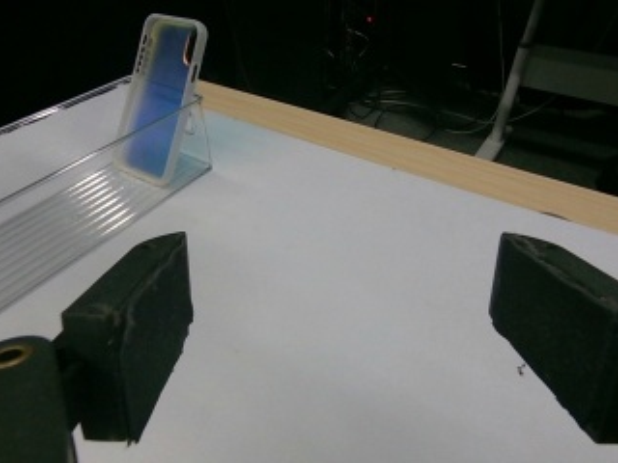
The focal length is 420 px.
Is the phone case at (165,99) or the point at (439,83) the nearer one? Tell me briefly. The nearer one is the phone case at (165,99).
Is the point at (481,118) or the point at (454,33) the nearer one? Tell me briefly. The nearer one is the point at (454,33).
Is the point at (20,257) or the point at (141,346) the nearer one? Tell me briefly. The nearer one is the point at (141,346).
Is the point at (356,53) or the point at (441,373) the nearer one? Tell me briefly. The nearer one is the point at (441,373).
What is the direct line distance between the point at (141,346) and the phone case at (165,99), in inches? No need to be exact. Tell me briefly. Best guess: 14in.
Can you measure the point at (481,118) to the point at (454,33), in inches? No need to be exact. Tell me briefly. My estimate is 16in.
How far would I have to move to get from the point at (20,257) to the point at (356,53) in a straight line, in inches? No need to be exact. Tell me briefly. It's about 73in.
